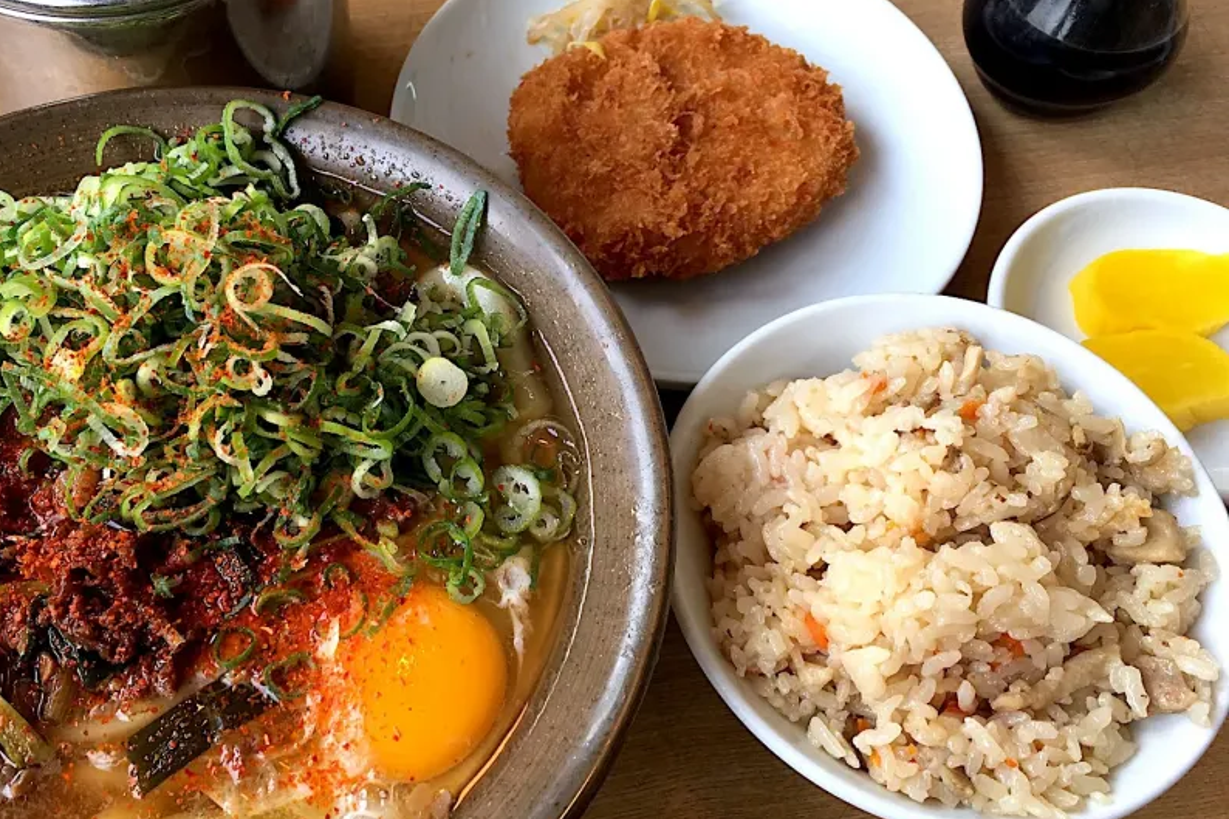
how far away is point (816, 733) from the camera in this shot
about 31.5 centimeters

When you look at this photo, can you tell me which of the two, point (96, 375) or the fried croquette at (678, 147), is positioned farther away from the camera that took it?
the fried croquette at (678, 147)

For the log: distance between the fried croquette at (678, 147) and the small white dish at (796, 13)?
about 7.4 centimeters

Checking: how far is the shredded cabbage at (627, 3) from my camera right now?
about 42.9 centimeters

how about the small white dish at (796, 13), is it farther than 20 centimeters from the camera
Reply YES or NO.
YES

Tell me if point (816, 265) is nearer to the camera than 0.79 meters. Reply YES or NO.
YES

